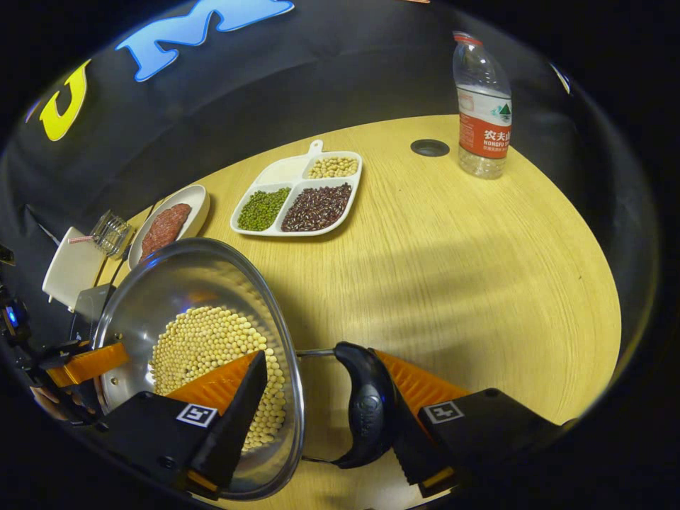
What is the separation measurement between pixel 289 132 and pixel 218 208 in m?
0.22

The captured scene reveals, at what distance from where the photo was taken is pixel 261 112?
33.4 centimetres

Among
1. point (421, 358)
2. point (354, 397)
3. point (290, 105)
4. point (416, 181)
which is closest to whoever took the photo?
point (354, 397)

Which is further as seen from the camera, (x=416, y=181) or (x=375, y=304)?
(x=416, y=181)

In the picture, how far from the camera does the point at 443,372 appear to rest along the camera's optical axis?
0.397 ft

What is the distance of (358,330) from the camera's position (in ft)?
0.51

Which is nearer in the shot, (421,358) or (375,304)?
(421,358)

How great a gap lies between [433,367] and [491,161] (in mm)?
228

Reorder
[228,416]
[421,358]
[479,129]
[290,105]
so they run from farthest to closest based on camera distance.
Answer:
[290,105] > [479,129] > [421,358] > [228,416]

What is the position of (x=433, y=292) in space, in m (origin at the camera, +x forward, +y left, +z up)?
(0.158, -0.070, -0.031)

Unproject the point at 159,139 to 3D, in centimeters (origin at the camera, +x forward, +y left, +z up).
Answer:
(32.1, 39.1, 30.4)

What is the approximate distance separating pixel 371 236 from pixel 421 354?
12.1 cm

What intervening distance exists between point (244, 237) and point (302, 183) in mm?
102

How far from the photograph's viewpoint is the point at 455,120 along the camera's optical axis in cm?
31.3

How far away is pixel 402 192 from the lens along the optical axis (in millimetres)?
227

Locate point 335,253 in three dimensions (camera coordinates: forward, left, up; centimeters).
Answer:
(20.2, 0.4, 0.1)

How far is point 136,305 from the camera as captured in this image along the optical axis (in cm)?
17.4

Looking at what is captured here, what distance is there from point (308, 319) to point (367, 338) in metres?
0.05

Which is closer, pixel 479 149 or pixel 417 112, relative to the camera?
pixel 479 149

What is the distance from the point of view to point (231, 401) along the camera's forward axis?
0.07m

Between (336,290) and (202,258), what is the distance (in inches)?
4.80

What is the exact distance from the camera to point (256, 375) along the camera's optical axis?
4.00 inches

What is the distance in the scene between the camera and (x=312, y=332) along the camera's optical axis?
0.538ft
